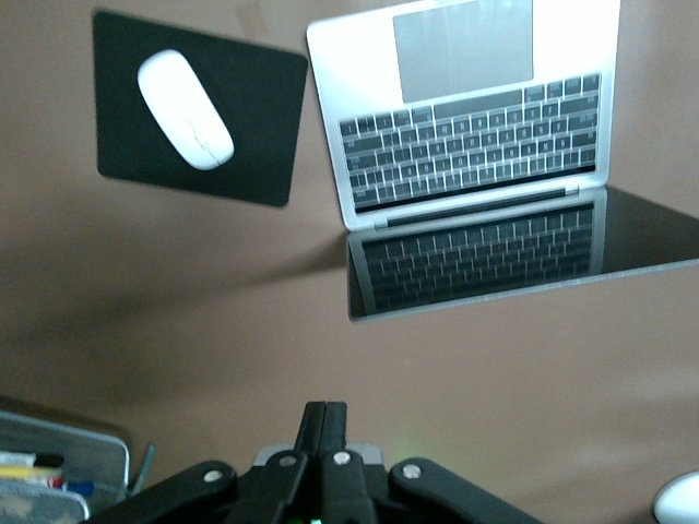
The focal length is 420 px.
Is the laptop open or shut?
Open

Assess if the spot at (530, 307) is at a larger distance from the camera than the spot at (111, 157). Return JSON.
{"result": true}

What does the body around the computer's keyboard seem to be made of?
Silver-coloured metal

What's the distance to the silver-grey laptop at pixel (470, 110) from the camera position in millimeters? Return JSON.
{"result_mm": 437}

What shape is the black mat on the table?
Rectangular with rounded corners

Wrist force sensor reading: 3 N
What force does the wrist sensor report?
The wrist sensor reports a force of 3 N.

